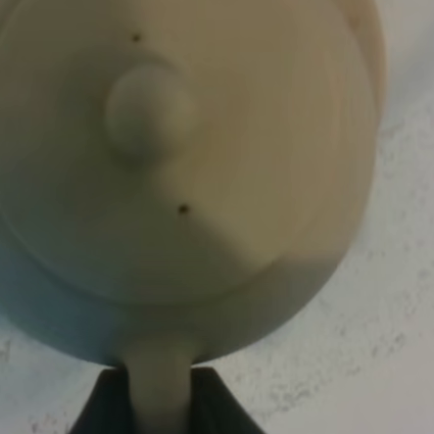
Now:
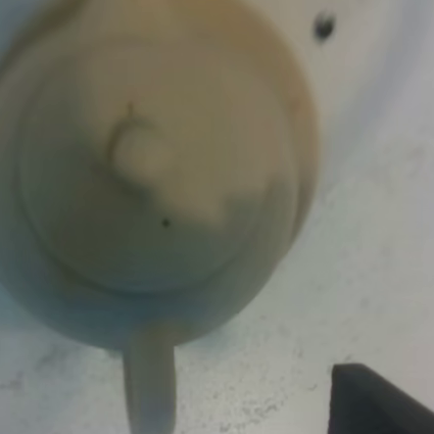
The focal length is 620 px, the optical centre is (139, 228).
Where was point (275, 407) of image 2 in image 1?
[308, 393]
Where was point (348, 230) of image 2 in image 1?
[412, 185]
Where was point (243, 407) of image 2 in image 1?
[270, 392]
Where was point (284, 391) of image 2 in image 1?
[320, 375]
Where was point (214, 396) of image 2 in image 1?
[237, 378]
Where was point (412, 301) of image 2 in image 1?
out of view
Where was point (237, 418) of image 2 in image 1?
[263, 403]
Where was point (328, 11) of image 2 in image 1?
out of view
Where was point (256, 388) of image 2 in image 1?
[287, 370]
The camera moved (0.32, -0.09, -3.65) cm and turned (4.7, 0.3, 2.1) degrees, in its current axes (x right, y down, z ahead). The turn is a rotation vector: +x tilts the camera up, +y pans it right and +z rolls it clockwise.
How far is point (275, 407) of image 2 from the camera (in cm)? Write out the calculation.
In image 1: (308, 393)
Lens distortion: small
With the camera's turn undone = (308, 393) rotated by (-4.7, -0.3, -2.1) degrees = (316, 442)
Disparity in x = 316 - 275 = 41 px
Pixels from centre = 316 - 139 = 177 px
Depth = (focal length × move right - pixels from centre × move ahead) / disparity = (620 × 0.32 - 177 × (-3.65)) / 41 = (198.4 - (-646.05)) / 41 = 844.45 / 41 = 20.6 cm
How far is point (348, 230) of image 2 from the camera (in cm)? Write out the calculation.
In image 1: (412, 185)
Lens distortion: small
With the camera's turn undone = (412, 185) rotated by (-4.7, -0.3, -2.1) degrees = (407, 226)
Disparity in x = 407 - 348 = 59 px
Pixels from centre = 407 - 139 = 268 px
Depth = (focal length × move right - pixels from centre × move ahead) / disparity = (620 × 0.32 - 268 × (-3.65)) / 59 = (198.4 - (-978.2)) / 59 = 1176.6 / 59 = 19.9 cm
